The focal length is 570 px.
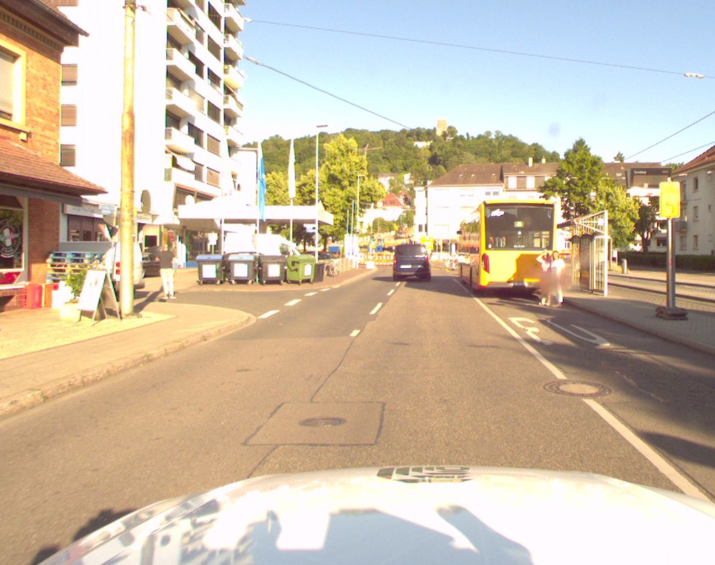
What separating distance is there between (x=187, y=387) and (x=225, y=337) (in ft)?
14.7

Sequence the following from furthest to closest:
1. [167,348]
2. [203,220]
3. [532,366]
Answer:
[203,220] > [167,348] > [532,366]

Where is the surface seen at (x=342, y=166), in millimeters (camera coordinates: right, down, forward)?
(-1326, -12390, 61002)

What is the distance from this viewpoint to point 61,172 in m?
15.3

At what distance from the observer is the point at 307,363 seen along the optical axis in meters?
8.28

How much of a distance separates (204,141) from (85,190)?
32209mm

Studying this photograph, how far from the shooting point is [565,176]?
5543 centimetres

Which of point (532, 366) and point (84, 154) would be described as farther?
point (84, 154)

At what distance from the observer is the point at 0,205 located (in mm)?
14523

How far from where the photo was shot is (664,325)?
10.5m

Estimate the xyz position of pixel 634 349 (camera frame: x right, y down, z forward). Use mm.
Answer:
(4440, 1058, 8696)

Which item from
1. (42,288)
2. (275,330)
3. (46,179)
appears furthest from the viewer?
(42,288)

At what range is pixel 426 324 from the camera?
12.4 m

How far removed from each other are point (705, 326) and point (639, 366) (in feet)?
13.0

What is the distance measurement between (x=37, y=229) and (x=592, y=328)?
562 inches

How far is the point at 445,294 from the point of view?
66.6 ft

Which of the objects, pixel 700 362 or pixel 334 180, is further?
pixel 334 180

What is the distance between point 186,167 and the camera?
40605 millimetres

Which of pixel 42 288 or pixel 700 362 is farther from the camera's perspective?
pixel 42 288

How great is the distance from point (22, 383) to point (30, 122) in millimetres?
11042

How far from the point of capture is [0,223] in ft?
47.6

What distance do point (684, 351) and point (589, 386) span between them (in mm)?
3165

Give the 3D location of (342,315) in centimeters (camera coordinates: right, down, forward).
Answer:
(-30, 82, 1468)
